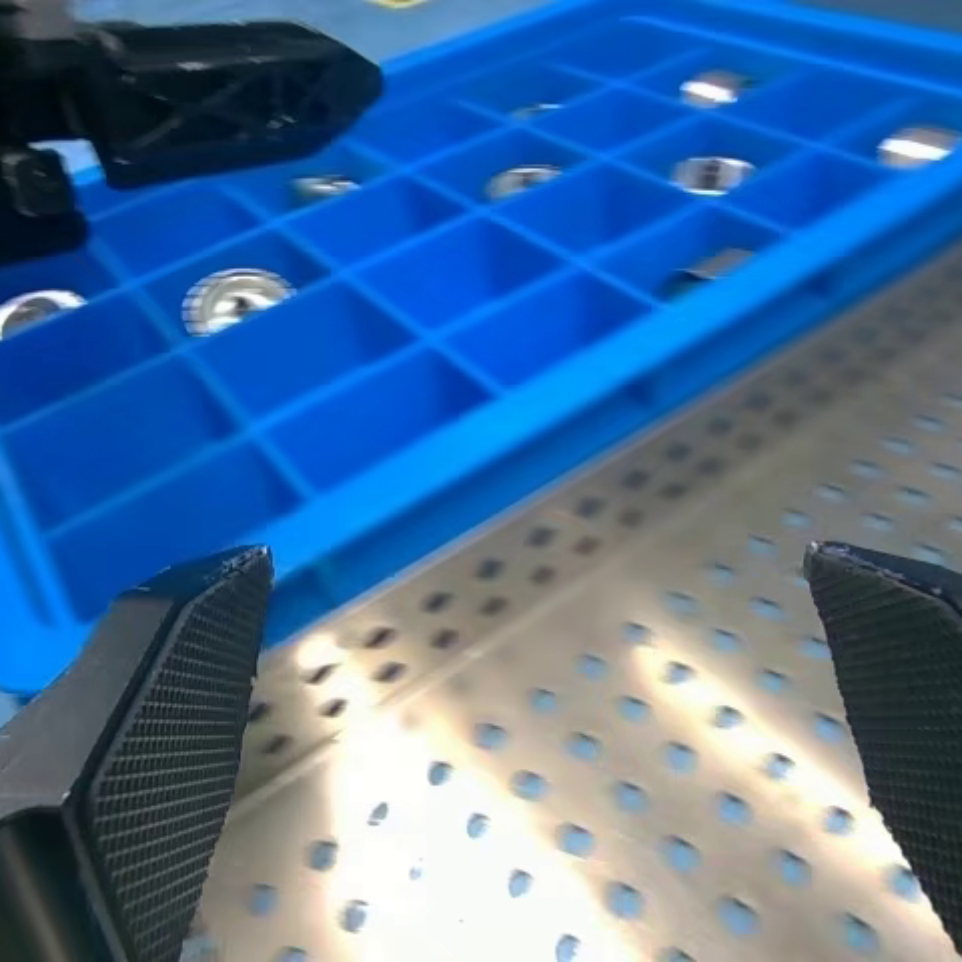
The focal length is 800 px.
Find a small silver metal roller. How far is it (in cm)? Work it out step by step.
Location: (221, 299)
Endpoints: (183, 317), (274, 275)
Span in the image = √((274 - 183)² + (317 - 275)²) = 100 px
Actual span ≈ 3.6 cm
Distance = focal length · actual span / span in the image = 800 · 3.6 / 100 = 28.8 cm
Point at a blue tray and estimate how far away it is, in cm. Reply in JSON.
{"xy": [465, 345], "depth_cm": 25.7}
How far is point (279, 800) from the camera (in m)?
0.187
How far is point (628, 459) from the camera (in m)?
0.235
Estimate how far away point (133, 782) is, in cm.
6.5
